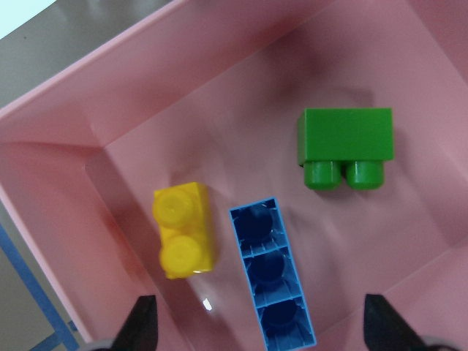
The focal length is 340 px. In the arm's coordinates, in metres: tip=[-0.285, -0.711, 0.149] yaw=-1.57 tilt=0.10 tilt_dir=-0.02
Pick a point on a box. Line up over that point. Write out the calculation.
Box: at (195, 96)
Going straight down, the gripper lands at: (250, 245)
Offset right in the image ≈ -0.045 m
Offset up in the image ≈ 0.126 m
Image right, in the arm's axes = (cos(yaw), sin(yaw)) = (cos(-1.57), sin(-1.57)) = (0.001, -1.000)
Image up, in the arm's axes = (-sin(yaw), cos(yaw)) = (1.000, 0.001)
Move = offset right × image right + offset up × image up = -0.045 × (0.001, -1.000) + 0.126 × (1.000, 0.001) = (0.126, 0.045) m
Target = tip + move = (-0.285, -0.711) + (0.126, 0.045) = (-0.159, -0.666) m
Length of the move = √(0.126² + 0.045²) = 0.134 m
Lined up already (within 0.02 m)? 0.134 ≥ 0.02, so no
